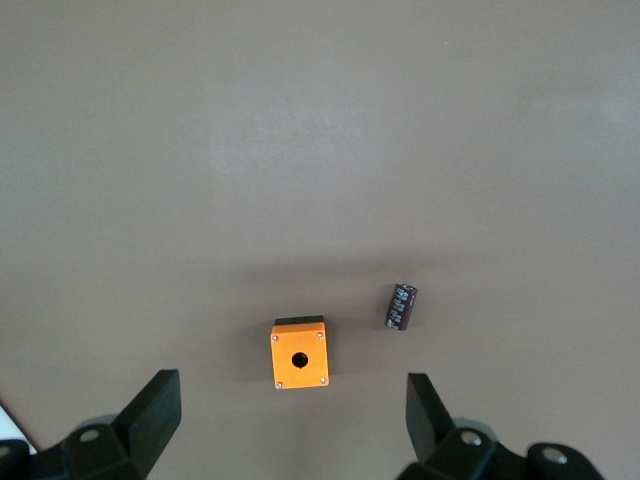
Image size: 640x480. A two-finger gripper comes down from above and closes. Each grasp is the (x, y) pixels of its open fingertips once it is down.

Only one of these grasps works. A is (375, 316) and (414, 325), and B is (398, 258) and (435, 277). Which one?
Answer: A

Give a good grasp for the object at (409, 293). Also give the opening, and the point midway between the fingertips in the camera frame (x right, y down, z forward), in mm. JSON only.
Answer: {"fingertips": [[383, 300], [416, 308]], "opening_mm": 49, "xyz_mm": [112, 91, 560]}

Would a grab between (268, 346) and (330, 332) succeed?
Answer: Yes

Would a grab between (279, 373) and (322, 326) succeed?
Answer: No

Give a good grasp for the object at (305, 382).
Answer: [[268, 352], [332, 347]]

